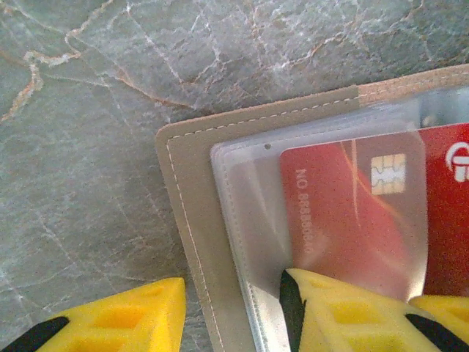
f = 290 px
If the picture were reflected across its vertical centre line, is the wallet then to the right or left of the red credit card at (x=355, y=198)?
right

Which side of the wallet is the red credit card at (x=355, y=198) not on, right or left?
left

